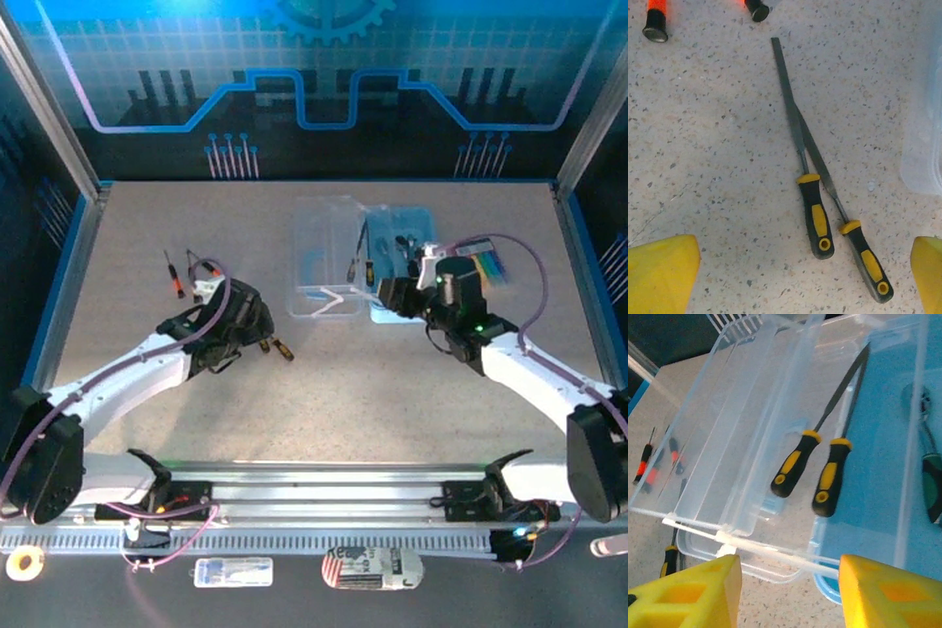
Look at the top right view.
TCP delta to the screwdrivers at pixel (656,21): Left 10.5 cm, up 7.7 cm, forward 13.0 cm
